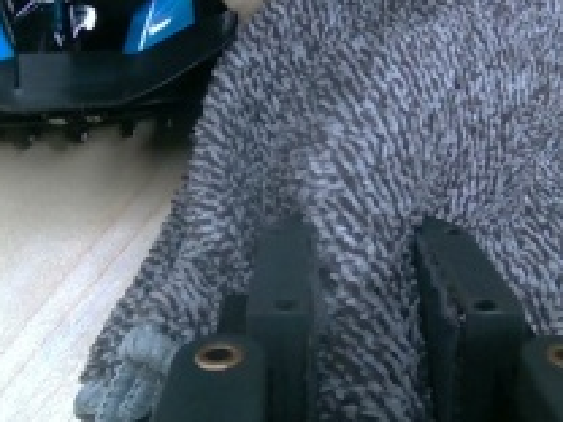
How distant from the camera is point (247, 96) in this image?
0.110m

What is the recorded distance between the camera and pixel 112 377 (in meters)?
0.097

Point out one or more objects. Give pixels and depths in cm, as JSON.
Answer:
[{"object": "grey weave", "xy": [434, 123], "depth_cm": 9.9}]

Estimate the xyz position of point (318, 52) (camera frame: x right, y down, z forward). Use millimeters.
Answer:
(7, -31, 115)

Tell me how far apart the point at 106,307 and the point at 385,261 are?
2.57 inches

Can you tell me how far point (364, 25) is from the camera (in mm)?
117

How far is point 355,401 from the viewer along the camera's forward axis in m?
0.079

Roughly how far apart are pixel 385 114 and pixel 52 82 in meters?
0.061

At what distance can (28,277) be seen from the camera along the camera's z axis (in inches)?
4.95

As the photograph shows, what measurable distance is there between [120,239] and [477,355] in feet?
0.283

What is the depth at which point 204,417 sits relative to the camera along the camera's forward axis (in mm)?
59

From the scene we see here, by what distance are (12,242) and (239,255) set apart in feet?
0.199

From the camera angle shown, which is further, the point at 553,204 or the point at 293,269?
the point at 553,204

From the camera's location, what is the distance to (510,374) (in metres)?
0.072

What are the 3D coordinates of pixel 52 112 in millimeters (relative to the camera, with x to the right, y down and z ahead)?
(-44, -19, 115)

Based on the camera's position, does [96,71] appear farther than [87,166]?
No

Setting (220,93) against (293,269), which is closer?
(293,269)

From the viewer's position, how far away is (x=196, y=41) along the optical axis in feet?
0.393
